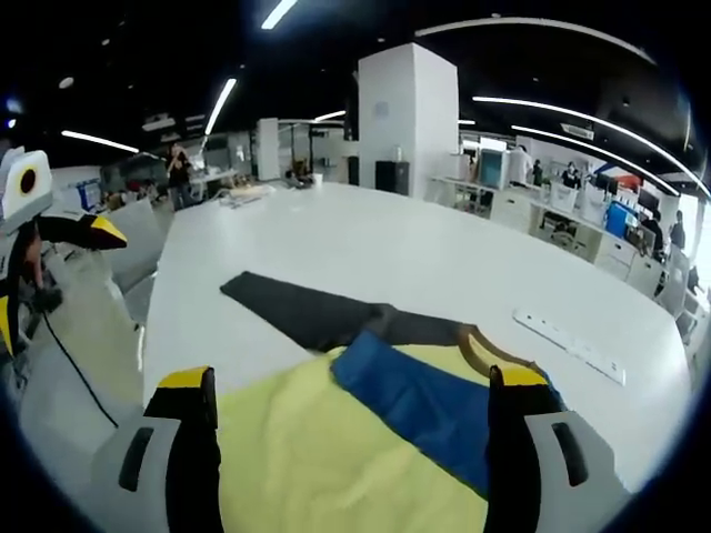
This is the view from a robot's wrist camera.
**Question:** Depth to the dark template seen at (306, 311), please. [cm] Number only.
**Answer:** 38.3

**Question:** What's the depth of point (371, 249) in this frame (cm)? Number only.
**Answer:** 60.4

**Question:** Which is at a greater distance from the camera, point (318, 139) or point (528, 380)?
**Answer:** point (318, 139)

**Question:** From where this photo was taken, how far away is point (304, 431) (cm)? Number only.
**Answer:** 20.0

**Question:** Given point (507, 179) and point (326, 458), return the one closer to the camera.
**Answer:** point (326, 458)

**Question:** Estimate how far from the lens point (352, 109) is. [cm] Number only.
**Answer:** 298.0

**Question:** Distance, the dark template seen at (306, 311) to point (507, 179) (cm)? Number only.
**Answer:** 236.2

